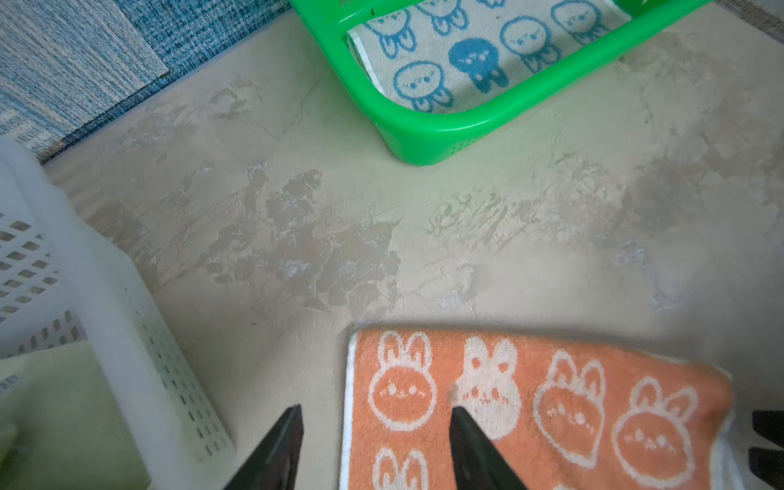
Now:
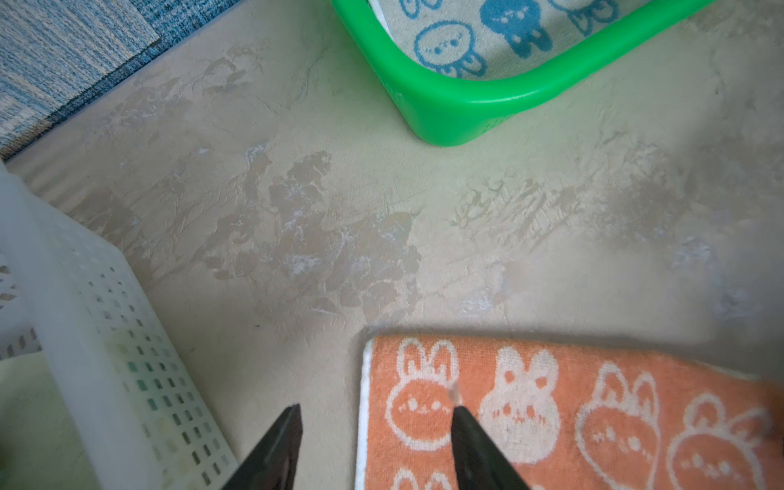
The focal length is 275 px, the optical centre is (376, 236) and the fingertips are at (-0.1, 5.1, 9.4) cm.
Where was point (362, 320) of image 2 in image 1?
[348, 317]
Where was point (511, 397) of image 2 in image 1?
[478, 381]
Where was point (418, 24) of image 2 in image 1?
[396, 63]
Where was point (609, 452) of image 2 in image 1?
[560, 425]
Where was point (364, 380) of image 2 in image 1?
[349, 368]
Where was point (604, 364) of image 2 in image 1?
[557, 351]
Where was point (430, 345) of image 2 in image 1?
[407, 336]
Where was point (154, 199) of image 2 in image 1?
[161, 212]
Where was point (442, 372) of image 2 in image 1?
[417, 359]
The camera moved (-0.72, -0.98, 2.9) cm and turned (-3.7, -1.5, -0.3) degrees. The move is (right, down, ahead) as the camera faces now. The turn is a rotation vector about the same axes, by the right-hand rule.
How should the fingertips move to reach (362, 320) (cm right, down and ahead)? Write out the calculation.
In image 1: (348, 317)
Lens distortion: small
Corrected for the turn = (348, 317) rotated by (3.7, 1.5, 0.3) degrees = (355, 298)
Disparity in y = 298 - 320 = -22 px
Pixels from centre = 298 - 236 = 62 px
Depth = (focal length * move down - pixels from centre * move ahead) / disparity = (275 * (-0.98) - 62 * 2.9) / (-22) = (-269.5 - 179.8) / (-22) = -449.3 / (-22) = 20.4 cm
Right of the camera: about -1.1 cm
Down from the camera: about 5.9 cm
Offset = (right, down, depth) - fingertips = (-1.1, 5.9, 20.4) - (-0.1, 5.1, 9.4) = (-1.0, 0.8, 11.0) cm
Would the fingertips close on that exact spot? no
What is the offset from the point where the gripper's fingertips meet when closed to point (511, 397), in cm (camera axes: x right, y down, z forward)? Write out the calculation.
In image 1: (478, 381)
Lens distortion: small
Corrected for the turn = (478, 381) rotated by (3.7, 1.5, 0.3) degrees = (482, 361)
Disparity in y = 361 - 397 = -36 px
Pixels from centre = 361 - 236 = 125 px
Depth = (focal length * move down - pixels from centre * move ahead) / disparity = (275 * (-0.98) - 125 * 2.9) / (-36) = (-269.5 - 362.5) / (-36) = -632 / (-36) = 17.6 cm
Right of the camera: about 8.6 cm
Down from the camera: about 9.6 cm
Offset = (right, down, depth) - fingertips = (8.6, 9.6, 17.6) - (-0.1, 5.1, 9.4) = (8.7, 4.5, 8.2) cm
Would the fingertips close on that exact spot? no
